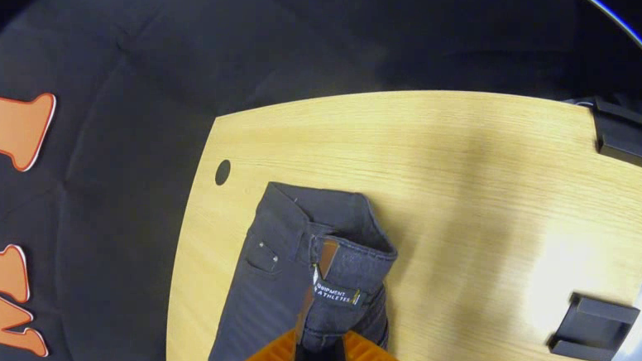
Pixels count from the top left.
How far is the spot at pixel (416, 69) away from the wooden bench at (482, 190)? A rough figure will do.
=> about 66 cm
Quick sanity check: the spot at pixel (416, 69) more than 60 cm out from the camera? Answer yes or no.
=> yes
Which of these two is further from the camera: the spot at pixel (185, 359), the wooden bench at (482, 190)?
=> the spot at pixel (185, 359)
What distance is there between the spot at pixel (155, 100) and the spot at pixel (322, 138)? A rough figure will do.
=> about 36 cm
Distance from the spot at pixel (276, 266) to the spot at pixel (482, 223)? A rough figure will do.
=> about 25 cm
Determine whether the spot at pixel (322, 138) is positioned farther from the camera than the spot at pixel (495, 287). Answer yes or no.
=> yes
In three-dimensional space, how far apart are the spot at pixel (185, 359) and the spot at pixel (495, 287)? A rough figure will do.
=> about 64 cm
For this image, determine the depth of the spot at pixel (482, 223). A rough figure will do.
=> about 20 cm
